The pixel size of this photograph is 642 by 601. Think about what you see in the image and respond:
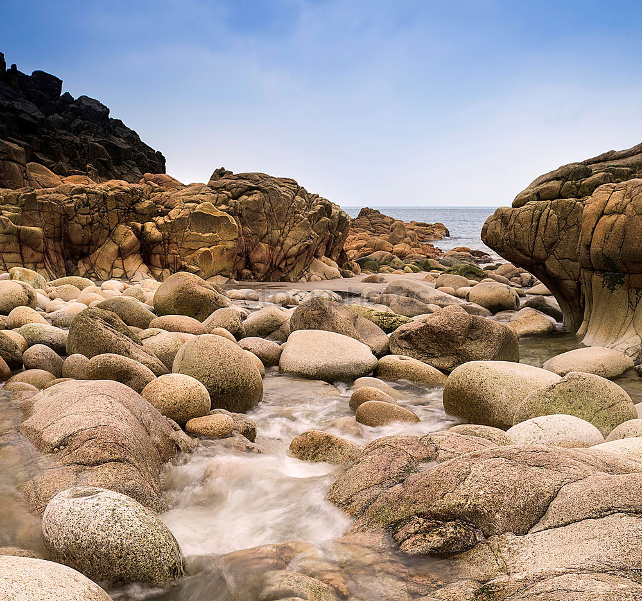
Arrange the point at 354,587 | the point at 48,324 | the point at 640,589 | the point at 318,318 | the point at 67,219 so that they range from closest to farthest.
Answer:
1. the point at 640,589
2. the point at 354,587
3. the point at 48,324
4. the point at 318,318
5. the point at 67,219

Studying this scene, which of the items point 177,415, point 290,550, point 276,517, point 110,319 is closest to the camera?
point 290,550

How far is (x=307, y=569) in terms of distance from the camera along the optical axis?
2.43 metres

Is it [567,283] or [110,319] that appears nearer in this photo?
[110,319]

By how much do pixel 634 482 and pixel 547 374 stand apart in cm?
411

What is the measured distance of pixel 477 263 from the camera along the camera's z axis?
34.6m

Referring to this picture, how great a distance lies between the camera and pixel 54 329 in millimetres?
7004

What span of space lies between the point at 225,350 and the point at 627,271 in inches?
292

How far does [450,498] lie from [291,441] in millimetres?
2534

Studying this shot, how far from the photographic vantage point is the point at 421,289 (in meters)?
15.8

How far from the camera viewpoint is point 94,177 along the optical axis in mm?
32281

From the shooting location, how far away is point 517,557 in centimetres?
212

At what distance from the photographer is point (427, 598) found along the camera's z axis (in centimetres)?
204

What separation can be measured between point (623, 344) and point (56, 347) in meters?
9.17

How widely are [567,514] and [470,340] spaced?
6.16m

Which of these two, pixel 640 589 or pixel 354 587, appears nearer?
pixel 640 589

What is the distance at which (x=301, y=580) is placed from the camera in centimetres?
223

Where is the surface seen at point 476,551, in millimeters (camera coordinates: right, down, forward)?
(694, 1124, 2277)

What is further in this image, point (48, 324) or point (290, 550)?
point (48, 324)

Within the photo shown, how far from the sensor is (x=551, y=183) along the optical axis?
1121cm

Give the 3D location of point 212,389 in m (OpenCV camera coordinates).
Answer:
(-1.19, 0.97, 5.55)

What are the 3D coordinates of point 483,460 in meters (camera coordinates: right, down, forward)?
(0.88, 0.87, 2.74)

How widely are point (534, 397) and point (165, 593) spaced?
3.92m
